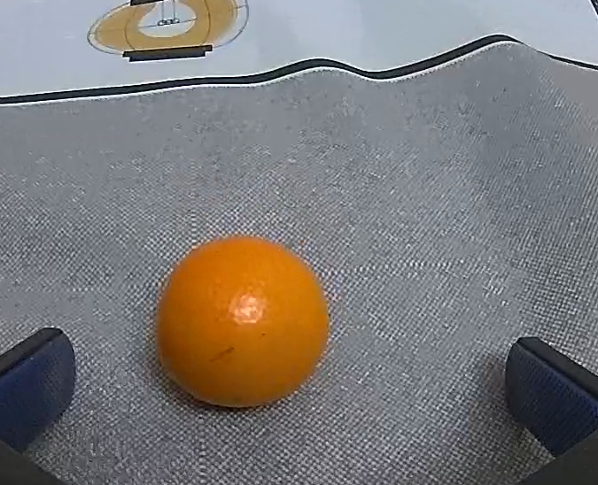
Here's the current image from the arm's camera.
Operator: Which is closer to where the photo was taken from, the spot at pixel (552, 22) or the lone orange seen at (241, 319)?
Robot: It's the lone orange seen at (241, 319).
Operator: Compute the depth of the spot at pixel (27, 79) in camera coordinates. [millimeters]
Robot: Around 233mm.
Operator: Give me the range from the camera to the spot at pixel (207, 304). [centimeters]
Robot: I'd say 13.5cm.
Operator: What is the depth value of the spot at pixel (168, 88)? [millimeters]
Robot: 228mm.
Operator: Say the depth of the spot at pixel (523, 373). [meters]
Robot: Approximately 0.128m.
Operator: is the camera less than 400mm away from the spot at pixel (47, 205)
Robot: Yes.
